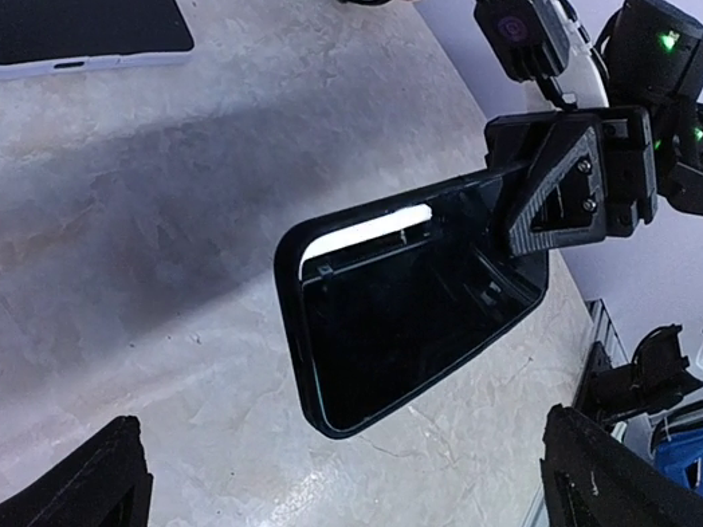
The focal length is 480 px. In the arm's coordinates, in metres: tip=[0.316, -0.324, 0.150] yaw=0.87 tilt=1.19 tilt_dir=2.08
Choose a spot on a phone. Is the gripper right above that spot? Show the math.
Phone: pixel (36, 27)
Where the gripper would land: (139, 458)
Offset right in the picture: about -0.120 m
Offset up in the picture: about 0.203 m
Picture right, in the arm's axes = (cos(yaw), sin(yaw)) = (cos(0.87), sin(0.87)) = (0.645, 0.764)
Picture up, in the arm's axes = (-sin(yaw), cos(yaw)) = (-0.764, 0.645)
Move = offset right * picture right + offset up * picture up = -0.120 * (0.645, 0.764) + 0.203 * (-0.764, 0.645) = (-0.232, 0.039) m
New position = tip + move = (0.316, -0.324) + (-0.232, 0.039) = (0.084, -0.285) m
Length of the move = sqrt((-0.232)^2 + 0.039^2) = 0.235 m
Lined up (within 0.02 m)? 0.235 >= 0.02, so no
